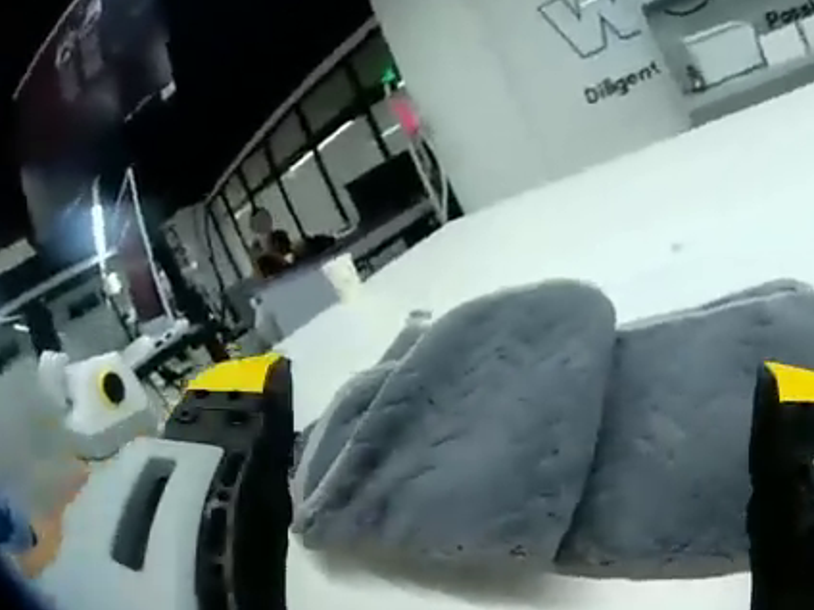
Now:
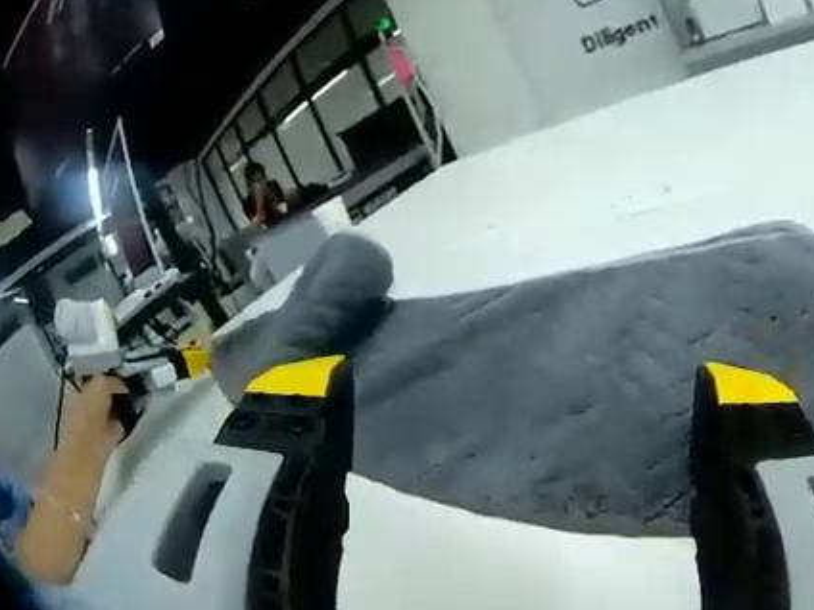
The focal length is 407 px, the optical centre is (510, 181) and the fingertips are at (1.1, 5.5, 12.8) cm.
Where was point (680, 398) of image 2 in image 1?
[695, 450]
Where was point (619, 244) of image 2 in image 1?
[631, 306]
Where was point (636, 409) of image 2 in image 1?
[651, 465]
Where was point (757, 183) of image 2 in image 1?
[761, 240]
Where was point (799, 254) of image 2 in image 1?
[807, 314]
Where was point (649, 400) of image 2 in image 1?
[664, 457]
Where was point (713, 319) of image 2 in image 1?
[723, 381]
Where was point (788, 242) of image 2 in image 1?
[795, 302]
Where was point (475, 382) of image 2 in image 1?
[496, 441]
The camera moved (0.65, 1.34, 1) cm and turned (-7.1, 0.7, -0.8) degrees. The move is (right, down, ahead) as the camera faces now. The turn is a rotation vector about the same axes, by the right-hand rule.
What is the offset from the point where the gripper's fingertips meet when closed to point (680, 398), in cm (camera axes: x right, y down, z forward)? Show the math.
In image 1: (695, 450)
Lens distortion: too large to triangulate
Depth by eye ≈ 14.3 cm
Right of the camera ≈ 7.2 cm
Down from the camera ≈ 9.1 cm
Offset = (right, down, depth) - fingertips = (7.2, 9.1, 14.3) - (1.1, 5.5, 12.8) = (6.1, 3.6, 1.5) cm
Would closing now pinch that exact spot? no
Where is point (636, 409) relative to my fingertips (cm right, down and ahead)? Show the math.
In image 1: (651, 465)
Lens distortion: too large to triangulate
Depth by eye ≈ 14.8 cm
Right of the camera ≈ 5.4 cm
Down from the camera ≈ 9.7 cm
Offset = (right, down, depth) - fingertips = (5.4, 9.7, 14.8) - (1.1, 5.5, 12.8) = (4.3, 4.2, 2.0) cm
Would closing now pinch that exact spot? no
